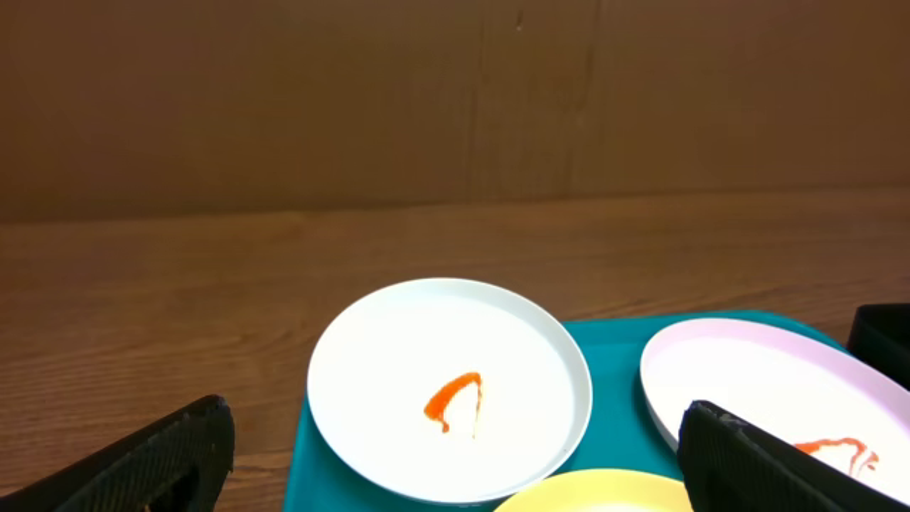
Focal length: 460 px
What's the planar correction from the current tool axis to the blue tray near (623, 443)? It's 10.7 cm to the right and 16.4 cm down.
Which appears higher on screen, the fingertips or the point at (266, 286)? In the photo, the point at (266, 286) appears higher than the fingertips.
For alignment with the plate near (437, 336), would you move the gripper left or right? Left, that's it.
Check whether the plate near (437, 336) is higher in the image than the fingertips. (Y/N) Y.
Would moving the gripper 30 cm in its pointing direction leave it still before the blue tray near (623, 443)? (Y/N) N
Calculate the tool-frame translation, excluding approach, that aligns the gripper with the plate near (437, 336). To line the gripper up with the plate near (437, 336) in its own frame, it should move 1.5 cm to the left and 14.0 cm down.
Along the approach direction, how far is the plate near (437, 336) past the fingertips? It's 22.3 cm.
